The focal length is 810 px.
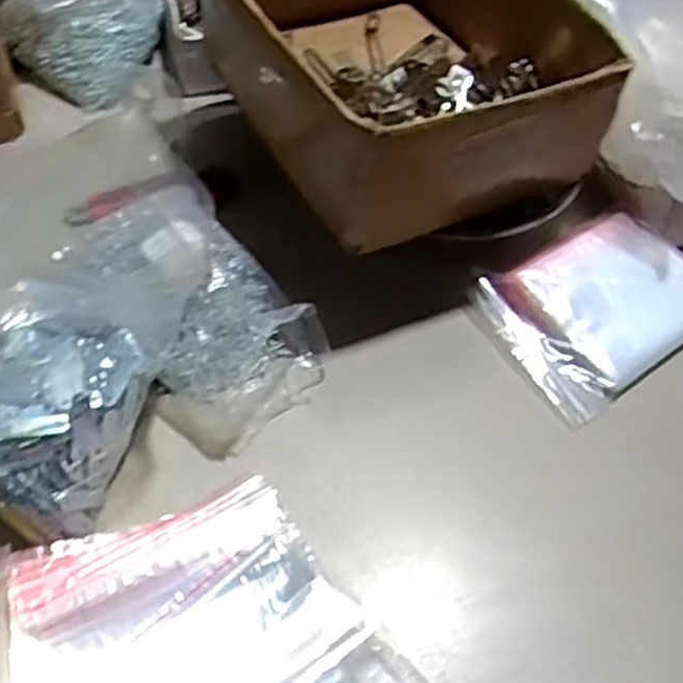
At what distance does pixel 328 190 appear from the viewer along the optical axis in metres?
0.616

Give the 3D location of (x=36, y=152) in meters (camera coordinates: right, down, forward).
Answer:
(-0.299, -0.185, 0.780)

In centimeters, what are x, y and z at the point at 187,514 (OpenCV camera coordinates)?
(-10.4, 11.6, 54.9)

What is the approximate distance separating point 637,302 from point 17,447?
0.502 m

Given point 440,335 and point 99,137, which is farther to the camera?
point 99,137

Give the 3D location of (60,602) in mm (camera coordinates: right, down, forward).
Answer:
(-174, 161, 505)

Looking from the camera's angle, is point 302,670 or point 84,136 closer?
point 302,670

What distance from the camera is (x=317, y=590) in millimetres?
537

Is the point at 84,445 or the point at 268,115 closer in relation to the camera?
the point at 84,445

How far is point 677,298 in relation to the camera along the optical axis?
711 millimetres

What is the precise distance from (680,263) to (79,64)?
24.04 inches

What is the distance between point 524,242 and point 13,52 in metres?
0.553

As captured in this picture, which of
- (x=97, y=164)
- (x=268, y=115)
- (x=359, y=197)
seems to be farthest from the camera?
(x=97, y=164)

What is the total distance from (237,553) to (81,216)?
36.3cm

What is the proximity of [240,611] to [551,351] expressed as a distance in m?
0.322

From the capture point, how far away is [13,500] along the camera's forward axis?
52.1 cm

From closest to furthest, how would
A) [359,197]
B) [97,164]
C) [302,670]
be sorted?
[302,670], [359,197], [97,164]

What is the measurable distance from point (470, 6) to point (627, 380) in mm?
380

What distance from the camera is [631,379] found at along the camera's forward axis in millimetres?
672

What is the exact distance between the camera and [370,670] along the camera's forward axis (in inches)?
20.40

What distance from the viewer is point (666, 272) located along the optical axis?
28.12 inches

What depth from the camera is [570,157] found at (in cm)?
67.8

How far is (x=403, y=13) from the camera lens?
2.704 feet
